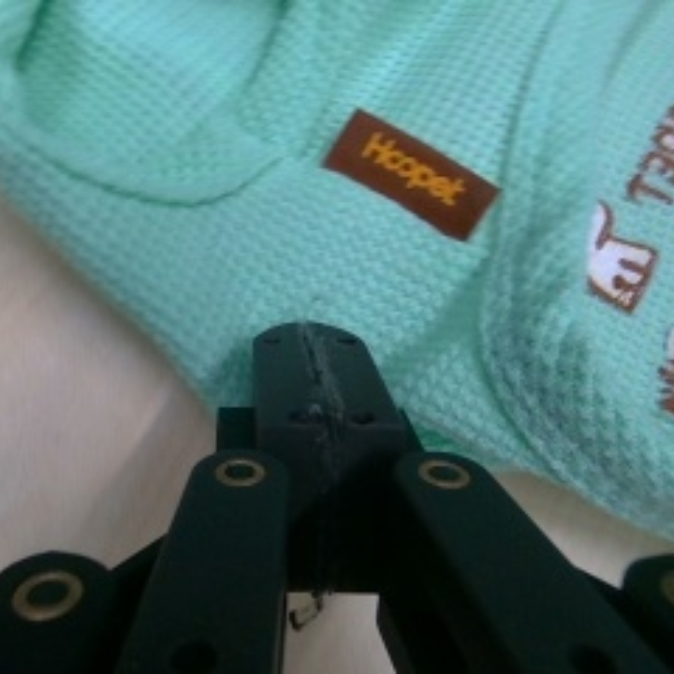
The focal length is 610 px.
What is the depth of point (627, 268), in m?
0.103
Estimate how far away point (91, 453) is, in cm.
11.1
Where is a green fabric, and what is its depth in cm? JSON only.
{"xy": [147, 116], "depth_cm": 10.8}
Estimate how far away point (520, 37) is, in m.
0.113
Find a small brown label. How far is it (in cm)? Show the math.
Position in the image: (397, 164)
Opposite edges: (342, 136), (481, 214)
Apparent span = sqrt((481 - 342)**2 + (214 - 136)**2) = 159 px
True span ~ 2.7 cm
Depth = focal length * true span / apparent span = 610 * 2.7 / 159 = 10.4 cm
